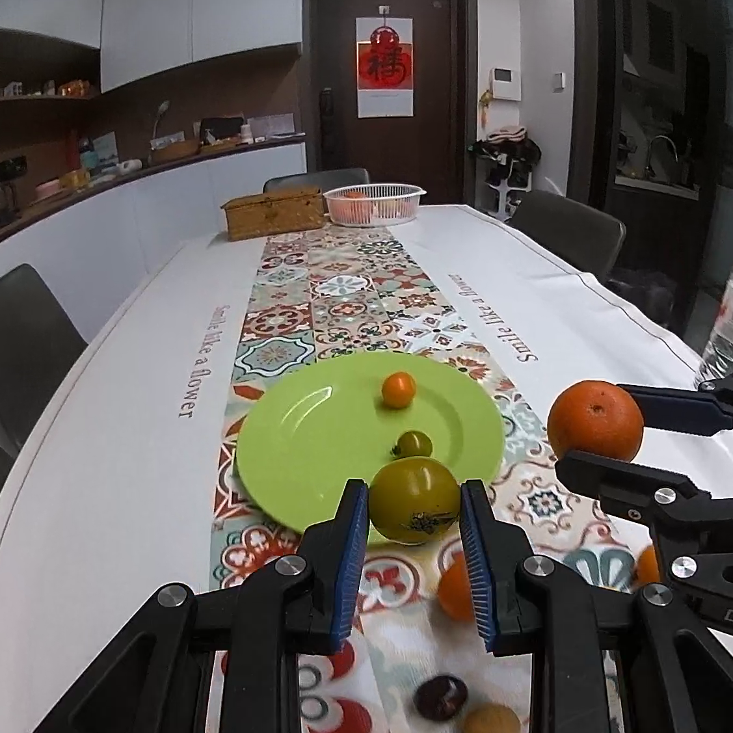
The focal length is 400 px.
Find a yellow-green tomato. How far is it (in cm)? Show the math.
Location: (413, 499)
Edge pixels: (368, 500), (460, 500)
Apparent size = 460 - 368 = 92 px
Real size ~ 2.8 cm
Depth = focal length * real size / apparent size = 400 * 2.8 / 92 = 12.2 cm
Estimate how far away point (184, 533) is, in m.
0.254
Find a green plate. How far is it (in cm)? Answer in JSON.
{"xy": [302, 442], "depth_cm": 32.7}
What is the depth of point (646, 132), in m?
2.030
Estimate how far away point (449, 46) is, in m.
1.736
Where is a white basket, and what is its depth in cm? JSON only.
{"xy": [374, 201], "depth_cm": 87.0}
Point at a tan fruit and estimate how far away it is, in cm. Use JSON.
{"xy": [490, 725], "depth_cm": 14.0}
